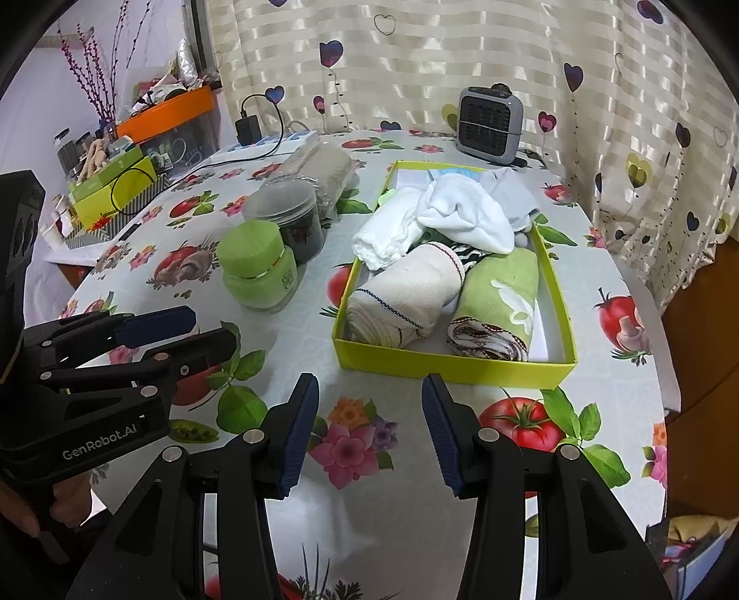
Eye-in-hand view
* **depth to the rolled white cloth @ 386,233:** 20 cm
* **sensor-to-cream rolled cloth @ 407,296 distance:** 16 cm
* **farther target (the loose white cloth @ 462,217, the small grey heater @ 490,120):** The small grey heater
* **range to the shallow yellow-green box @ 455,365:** 15 cm
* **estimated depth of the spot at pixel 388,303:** 16 cm
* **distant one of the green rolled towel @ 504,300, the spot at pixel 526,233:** The spot at pixel 526,233
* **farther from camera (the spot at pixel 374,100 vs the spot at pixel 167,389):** The spot at pixel 374,100
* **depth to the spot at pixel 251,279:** 19 cm
